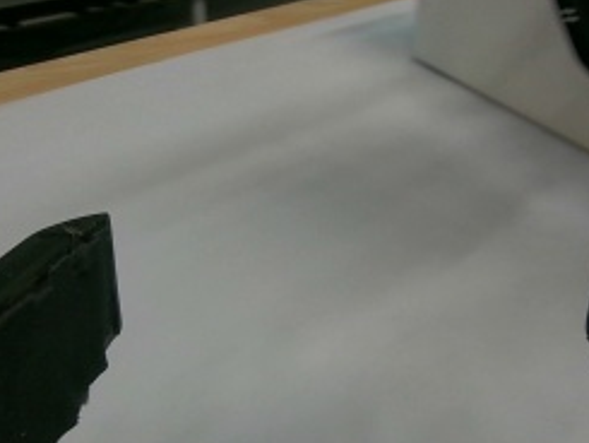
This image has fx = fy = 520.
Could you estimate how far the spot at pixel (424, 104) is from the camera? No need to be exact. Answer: approx. 0.40 metres
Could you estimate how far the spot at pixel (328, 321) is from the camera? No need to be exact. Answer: approx. 0.24 metres
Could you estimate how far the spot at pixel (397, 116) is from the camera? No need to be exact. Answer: approx. 0.38 metres
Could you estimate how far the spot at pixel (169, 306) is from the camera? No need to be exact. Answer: approx. 0.25 metres
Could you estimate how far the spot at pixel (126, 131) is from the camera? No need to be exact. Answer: approx. 0.36 metres
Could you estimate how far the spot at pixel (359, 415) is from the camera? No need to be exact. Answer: approx. 0.21 metres
